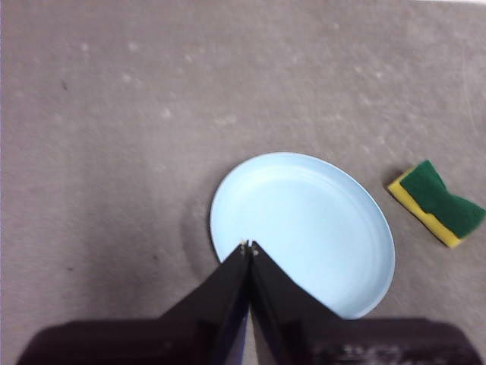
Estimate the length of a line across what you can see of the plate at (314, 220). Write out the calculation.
Physical span ~ 20.1 cm
Opposite edges: (219, 186), (394, 267)
Span in the image = sqrt((394 - 219)**2 + (267 - 186)**2) = 193 px
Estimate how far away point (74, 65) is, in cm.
46.0
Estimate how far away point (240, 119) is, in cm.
47.2
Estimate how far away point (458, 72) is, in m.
0.684
